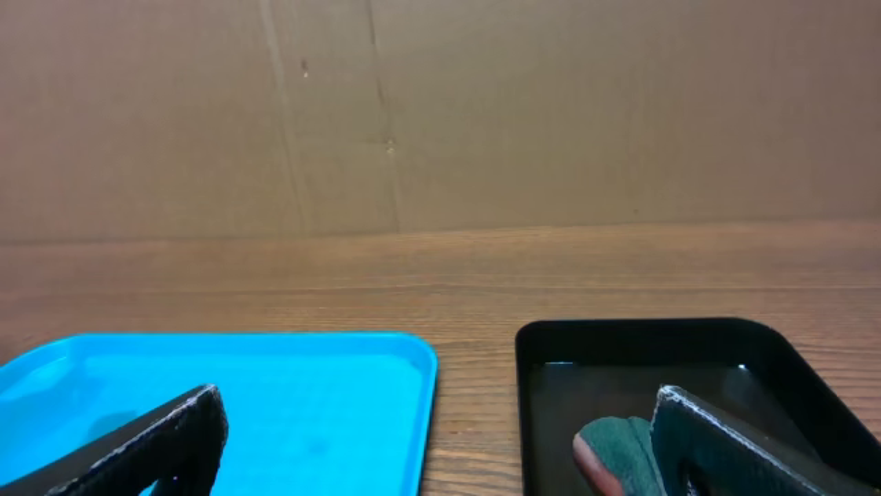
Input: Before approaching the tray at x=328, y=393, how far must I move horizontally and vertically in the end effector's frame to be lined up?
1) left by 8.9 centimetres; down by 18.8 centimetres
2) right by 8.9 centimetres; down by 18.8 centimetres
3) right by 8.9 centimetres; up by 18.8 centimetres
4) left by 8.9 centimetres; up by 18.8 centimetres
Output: 1) left by 8.9 centimetres; down by 18.8 centimetres
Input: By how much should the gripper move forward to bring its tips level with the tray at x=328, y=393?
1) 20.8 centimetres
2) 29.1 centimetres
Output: 1) 20.8 centimetres
